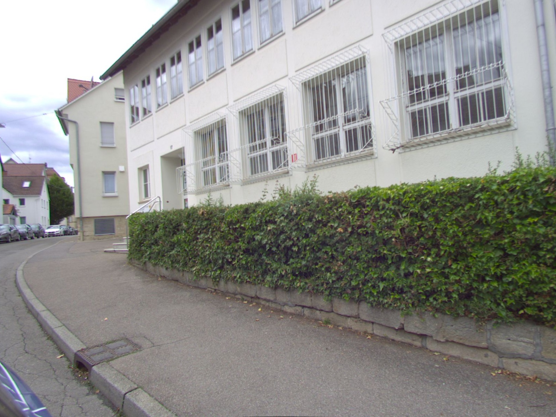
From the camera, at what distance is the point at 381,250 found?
3.46 m

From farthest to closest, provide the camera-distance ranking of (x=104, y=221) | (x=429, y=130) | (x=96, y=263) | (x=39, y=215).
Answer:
1. (x=39, y=215)
2. (x=104, y=221)
3. (x=96, y=263)
4. (x=429, y=130)

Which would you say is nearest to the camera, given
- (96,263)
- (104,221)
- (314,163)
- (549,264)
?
(549,264)

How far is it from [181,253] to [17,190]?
5603 cm

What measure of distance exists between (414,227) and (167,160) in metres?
11.9

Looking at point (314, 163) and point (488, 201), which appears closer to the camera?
point (488, 201)

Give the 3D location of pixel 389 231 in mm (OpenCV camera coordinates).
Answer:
(1124, 230, 3466)

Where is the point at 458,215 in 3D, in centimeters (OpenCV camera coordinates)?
(159, 6, 302)

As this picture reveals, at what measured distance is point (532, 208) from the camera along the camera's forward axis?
2.55 meters

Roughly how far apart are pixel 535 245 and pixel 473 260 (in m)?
0.45

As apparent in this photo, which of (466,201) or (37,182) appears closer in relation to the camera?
(466,201)

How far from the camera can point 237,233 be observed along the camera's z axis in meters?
5.18

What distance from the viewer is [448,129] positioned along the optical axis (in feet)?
19.7

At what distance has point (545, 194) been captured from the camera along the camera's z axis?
252 centimetres

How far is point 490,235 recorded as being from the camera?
2.77 meters

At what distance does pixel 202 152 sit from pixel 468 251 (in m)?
8.72

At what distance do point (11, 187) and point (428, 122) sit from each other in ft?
196

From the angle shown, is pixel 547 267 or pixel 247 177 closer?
pixel 547 267

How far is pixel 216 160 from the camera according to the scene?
9.85 m

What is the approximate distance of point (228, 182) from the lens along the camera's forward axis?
10538 mm

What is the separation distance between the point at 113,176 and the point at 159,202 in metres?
11.1

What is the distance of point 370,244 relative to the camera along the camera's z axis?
358 cm

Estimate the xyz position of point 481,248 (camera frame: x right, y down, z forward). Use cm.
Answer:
(168, 32, 283)
